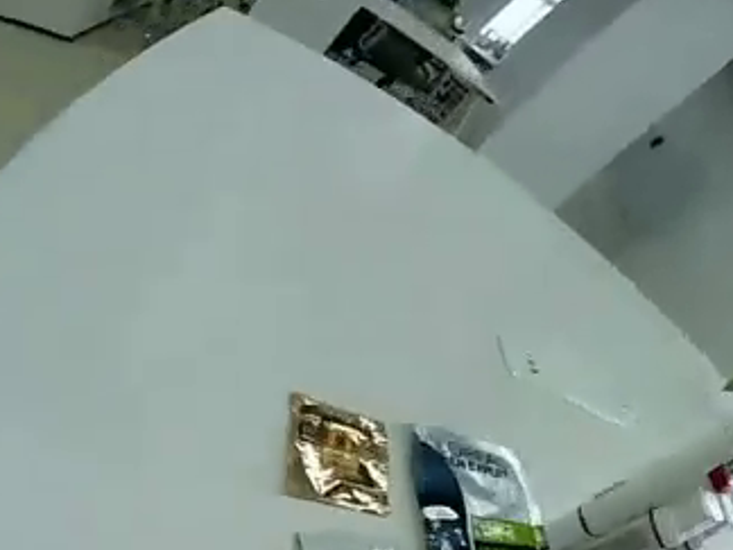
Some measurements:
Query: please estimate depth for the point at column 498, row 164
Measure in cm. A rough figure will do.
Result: 260 centimeters
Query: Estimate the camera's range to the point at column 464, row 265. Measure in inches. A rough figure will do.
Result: 20 inches
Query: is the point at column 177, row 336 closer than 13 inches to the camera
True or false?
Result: true
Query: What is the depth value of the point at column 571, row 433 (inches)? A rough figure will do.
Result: 16 inches
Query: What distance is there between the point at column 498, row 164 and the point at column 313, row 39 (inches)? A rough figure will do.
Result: 50 inches
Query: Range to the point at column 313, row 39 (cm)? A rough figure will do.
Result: 188 centimeters
